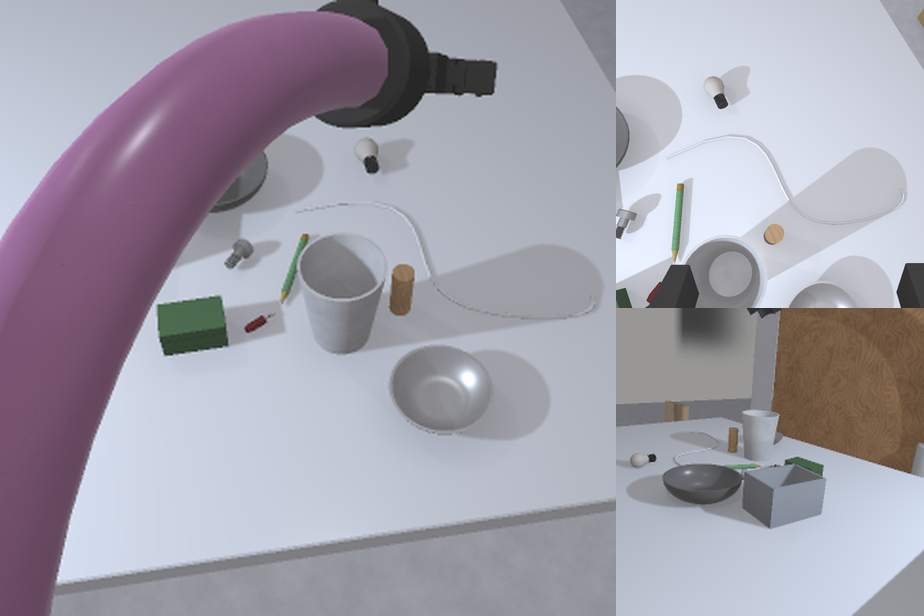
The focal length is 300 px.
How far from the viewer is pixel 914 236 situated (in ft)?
1.424

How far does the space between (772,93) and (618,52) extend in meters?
0.247

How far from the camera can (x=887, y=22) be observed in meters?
0.553

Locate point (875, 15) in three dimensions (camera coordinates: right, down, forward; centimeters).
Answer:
(20.0, -26.2, 55.7)

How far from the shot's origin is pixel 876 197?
449mm

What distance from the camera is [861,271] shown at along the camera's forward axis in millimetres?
416

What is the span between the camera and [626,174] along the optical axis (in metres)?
0.444

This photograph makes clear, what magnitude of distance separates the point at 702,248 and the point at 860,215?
0.233 metres

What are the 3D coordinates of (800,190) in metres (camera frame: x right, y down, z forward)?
(0.046, 0.054, 0.448)

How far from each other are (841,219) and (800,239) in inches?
2.61

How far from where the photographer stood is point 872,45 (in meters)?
0.535

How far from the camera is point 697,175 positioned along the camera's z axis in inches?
17.65

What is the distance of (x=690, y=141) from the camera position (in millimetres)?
464

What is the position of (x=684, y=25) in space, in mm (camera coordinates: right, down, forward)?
(-141, -215, 525)

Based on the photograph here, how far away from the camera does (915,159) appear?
0.472 meters
